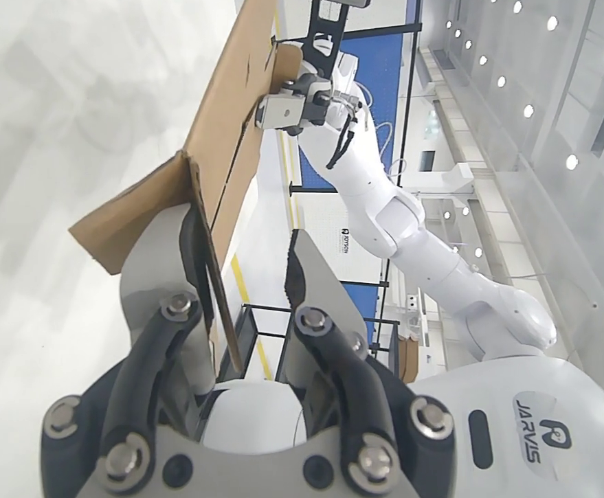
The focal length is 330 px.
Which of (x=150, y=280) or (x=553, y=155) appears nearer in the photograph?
(x=150, y=280)

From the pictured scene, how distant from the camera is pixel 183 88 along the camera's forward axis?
41.0 cm

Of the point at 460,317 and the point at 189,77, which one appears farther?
the point at 460,317

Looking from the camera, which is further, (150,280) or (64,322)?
(64,322)

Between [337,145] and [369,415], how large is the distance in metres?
0.344

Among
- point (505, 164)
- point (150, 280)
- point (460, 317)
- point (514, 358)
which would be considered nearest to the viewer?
point (150, 280)

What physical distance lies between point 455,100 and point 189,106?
6.975m

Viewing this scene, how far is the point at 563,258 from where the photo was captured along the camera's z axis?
448.1cm

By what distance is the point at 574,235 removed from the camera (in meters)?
4.358

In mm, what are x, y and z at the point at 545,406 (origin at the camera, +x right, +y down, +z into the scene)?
(287, 185, 417)

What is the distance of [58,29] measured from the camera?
216 mm

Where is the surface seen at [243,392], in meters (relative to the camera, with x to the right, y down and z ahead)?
(-0.115, 0.284, 0.644)

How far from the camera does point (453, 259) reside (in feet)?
1.950

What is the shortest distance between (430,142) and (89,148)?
21.780 feet

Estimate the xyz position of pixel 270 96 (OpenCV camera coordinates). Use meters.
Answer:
(-0.020, -0.101, 0.213)

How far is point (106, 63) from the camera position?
0.885ft

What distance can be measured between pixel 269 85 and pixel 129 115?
0.558 ft

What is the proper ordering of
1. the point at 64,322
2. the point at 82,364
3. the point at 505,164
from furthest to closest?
the point at 505,164
the point at 82,364
the point at 64,322

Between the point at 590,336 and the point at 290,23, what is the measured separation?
4.631 m

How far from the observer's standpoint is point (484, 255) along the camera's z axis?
551.1 cm

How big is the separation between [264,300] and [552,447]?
2.610 metres

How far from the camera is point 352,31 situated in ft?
8.537

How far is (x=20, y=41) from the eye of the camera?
18.7 cm
